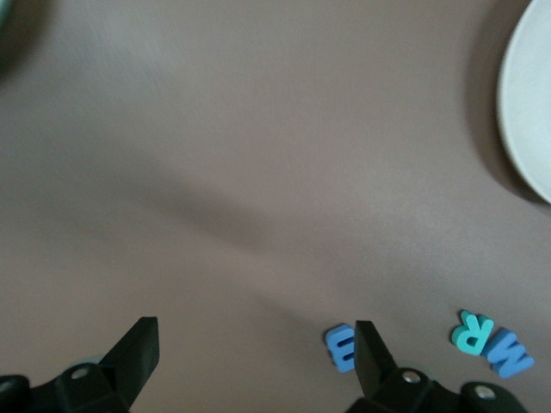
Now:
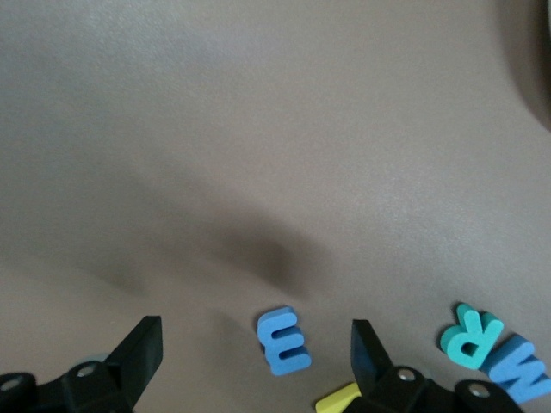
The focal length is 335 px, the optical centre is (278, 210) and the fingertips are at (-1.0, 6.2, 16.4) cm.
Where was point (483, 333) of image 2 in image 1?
[480, 329]
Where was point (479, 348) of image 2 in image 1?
[478, 340]
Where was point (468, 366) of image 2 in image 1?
[472, 354]
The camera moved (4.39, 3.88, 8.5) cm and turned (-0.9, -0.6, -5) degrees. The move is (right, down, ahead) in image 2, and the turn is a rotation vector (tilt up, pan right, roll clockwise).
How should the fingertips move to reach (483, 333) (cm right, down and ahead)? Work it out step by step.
Same point in image 1: (480, 329)
Lens distortion: small
Without the rotation = (480, 329) rotated by (0.9, 0.6, 5) degrees = (473, 341)
Parallax in x = 473 − 483 = -10 px
Pixels from centre = 473 − 278 = 195 px
Depth = (focal length × move right − pixels from centre × move ahead) ÷ parallax = (335 × 4.39 − 195 × 8.5) ÷ (-10) = (1470.65 − 1657.5) ÷ (-10) = -186.85 ÷ (-10) = 18.7 cm
Right of the camera ≈ 11.6 cm
Down from the camera ≈ 7.0 cm
From the fingertips = (right, down, depth) − fingertips = (11.6, 7.0, 18.7) − (-1.0, 6.2, 16.4) = (12.6, 0.8, 2.3) cm
Between the fingers? no
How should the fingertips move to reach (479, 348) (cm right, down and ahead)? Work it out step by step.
Same point in image 1: (478, 340)
Lens distortion: small
Without the rotation = (478, 340) rotated by (0.9, 0.6, 5) degrees = (470, 352)
Parallax in x = 470 − 479 = -9 px, too small to triangulate
Estimated depth ≈ 19.3 cm
Right of the camera ≈ 11.7 cm
Down from the camera ≈ 8.1 cm
From the fingertips = (right, down, depth) − fingertips = (11.7, 8.1, 19.3) − (-1.0, 6.2, 16.4) = (12.7, 1.9, 2.9) cm
Between the fingers? no
